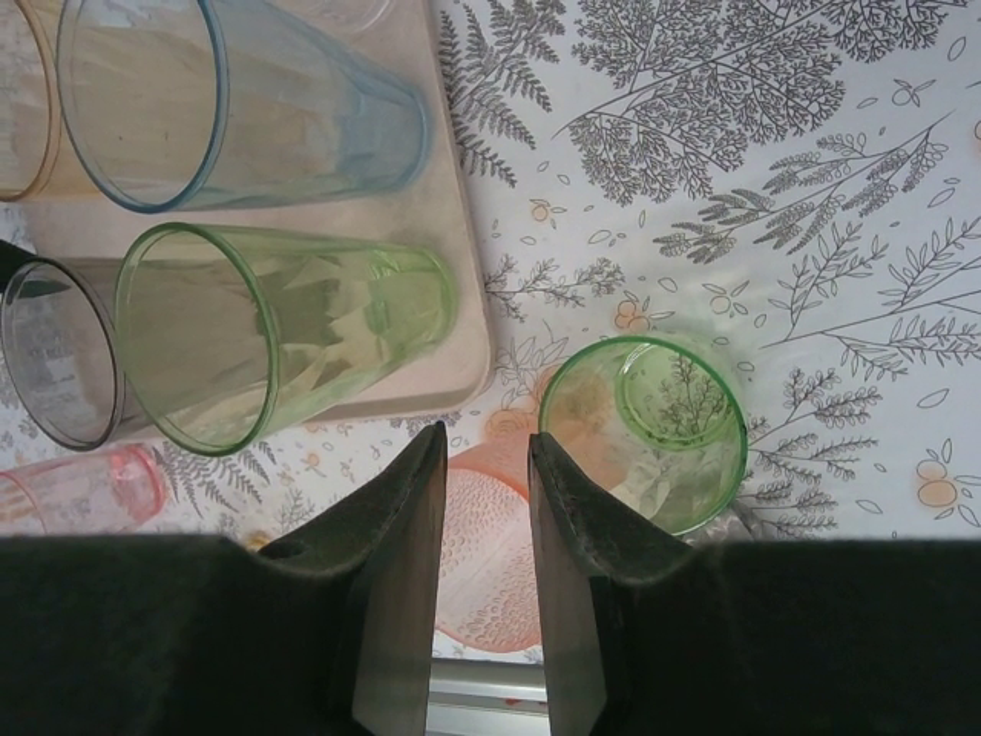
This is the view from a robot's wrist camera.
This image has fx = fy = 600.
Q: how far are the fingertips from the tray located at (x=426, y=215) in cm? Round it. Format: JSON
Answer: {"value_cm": 20}
